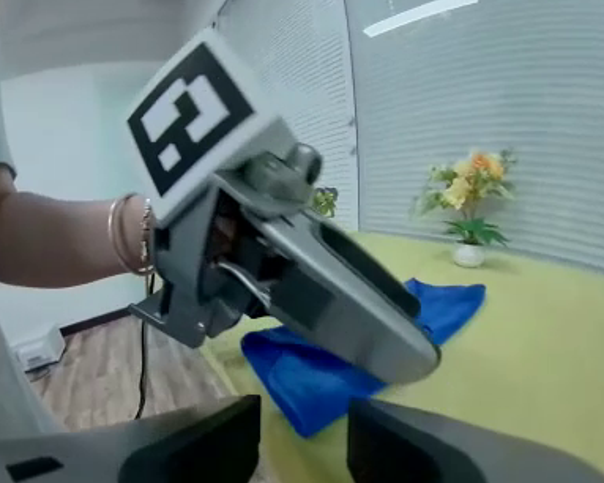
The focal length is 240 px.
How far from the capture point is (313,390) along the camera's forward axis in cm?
14.2

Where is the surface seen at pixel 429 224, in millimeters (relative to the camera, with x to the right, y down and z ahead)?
(354, -53, 622)

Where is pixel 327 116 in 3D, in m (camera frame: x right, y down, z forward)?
(0.092, -0.464, 0.844)

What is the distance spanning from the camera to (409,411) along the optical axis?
54 millimetres

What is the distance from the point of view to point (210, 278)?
0.367 feet

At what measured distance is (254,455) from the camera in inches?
2.49

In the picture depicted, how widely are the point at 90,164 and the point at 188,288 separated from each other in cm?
253.1

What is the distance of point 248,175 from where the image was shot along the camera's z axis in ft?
0.377

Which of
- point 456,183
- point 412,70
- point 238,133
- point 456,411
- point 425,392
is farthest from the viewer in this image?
point 412,70

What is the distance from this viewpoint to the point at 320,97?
2.808 feet

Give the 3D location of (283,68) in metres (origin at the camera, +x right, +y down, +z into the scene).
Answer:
(-0.085, -0.803, 1.005)

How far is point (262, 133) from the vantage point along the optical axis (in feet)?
0.327

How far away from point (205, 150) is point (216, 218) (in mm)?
31

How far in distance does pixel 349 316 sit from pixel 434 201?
55.7 cm

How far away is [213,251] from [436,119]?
686 millimetres

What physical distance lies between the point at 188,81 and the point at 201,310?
121mm

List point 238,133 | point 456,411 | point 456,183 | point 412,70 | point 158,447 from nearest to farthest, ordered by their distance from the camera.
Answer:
point 158,447 < point 238,133 < point 456,411 < point 456,183 < point 412,70

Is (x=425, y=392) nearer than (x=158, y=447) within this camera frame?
No

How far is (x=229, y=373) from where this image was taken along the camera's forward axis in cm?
17.9

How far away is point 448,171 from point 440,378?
518 millimetres

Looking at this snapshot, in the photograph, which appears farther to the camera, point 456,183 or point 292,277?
point 456,183

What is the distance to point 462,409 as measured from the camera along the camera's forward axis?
117 mm

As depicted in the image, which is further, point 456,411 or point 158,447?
point 456,411
